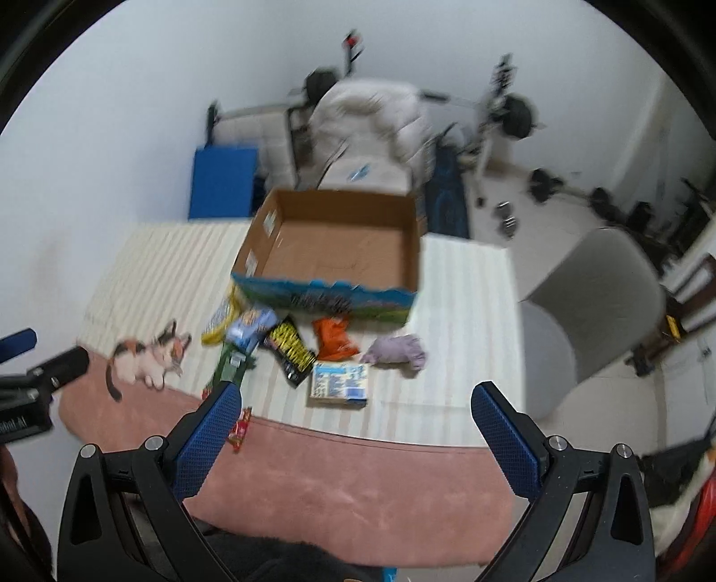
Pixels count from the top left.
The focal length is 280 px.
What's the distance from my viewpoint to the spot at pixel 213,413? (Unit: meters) 0.092 m
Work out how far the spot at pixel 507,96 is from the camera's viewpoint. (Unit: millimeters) 1154 mm
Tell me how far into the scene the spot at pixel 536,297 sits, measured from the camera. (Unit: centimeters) 82.4 cm
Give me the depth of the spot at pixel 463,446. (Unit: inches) 16.8 in
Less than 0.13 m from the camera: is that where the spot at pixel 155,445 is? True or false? true
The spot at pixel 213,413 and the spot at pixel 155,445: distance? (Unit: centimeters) 2.9 cm
